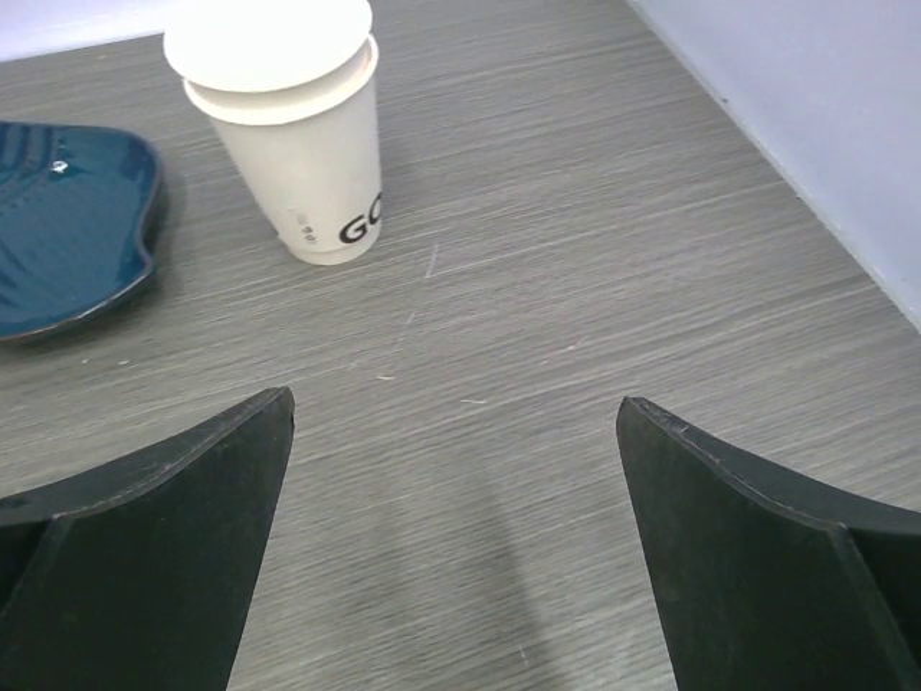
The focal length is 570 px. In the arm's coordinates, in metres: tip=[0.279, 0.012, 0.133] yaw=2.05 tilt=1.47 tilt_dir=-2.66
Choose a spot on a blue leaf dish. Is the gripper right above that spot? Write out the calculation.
Blue leaf dish: at (78, 186)
Spot straight below the gripper: (473, 538)
Offset right in the image ~ -0.244 m
Offset up in the image ~ 0.208 m
Image right, in the arm's axes = (cos(yaw), sin(yaw)) = (cos(2.05), sin(2.05)) = (-0.461, 0.887)
Image up, in the arm's axes = (-sin(yaw), cos(yaw)) = (-0.887, -0.461)
Move = offset right * image right + offset up * image up = -0.244 * (-0.461, 0.887) + 0.208 * (-0.887, -0.461) = (-0.072, -0.312) m
Target = tip + move = (0.279, 0.012) + (-0.072, -0.312) = (0.207, -0.300) m
Distance to move = sqrt((-0.072)**2 + (-0.312)**2) = 0.320 m
Lined up (within 0.02 m)? 0.320 >= 0.02, so no
